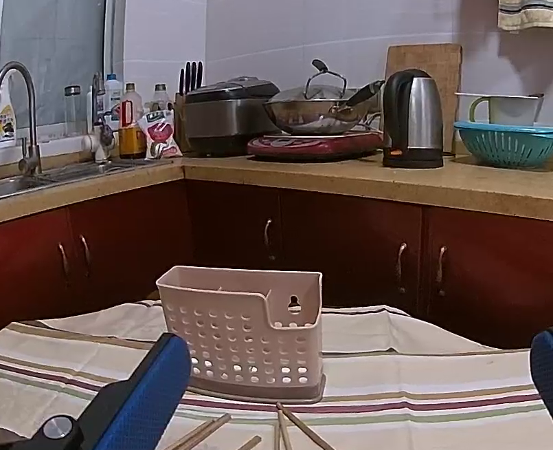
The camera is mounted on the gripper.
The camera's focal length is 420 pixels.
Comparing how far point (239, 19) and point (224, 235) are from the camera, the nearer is point (224, 235).
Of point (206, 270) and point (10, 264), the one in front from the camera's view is point (206, 270).
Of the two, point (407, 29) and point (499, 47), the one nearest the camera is point (499, 47).
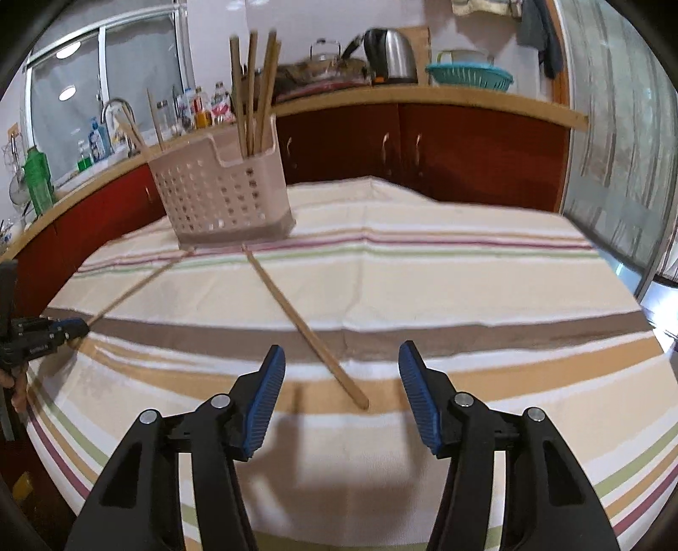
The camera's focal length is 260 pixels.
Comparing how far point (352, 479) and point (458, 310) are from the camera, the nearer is point (352, 479).
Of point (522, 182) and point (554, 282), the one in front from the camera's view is point (554, 282).
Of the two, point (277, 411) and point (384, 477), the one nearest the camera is point (384, 477).
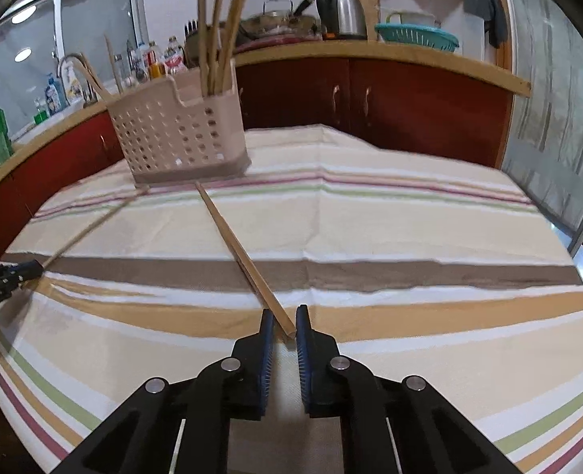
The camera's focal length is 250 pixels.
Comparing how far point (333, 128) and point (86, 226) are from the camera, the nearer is point (86, 226).
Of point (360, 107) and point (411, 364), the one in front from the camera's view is point (411, 364).
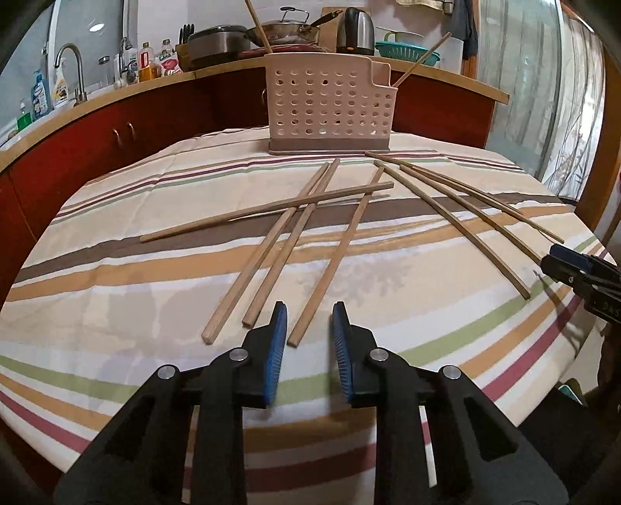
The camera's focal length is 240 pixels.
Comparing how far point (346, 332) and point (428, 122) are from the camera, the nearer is point (346, 332).
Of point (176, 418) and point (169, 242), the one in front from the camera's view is point (176, 418).
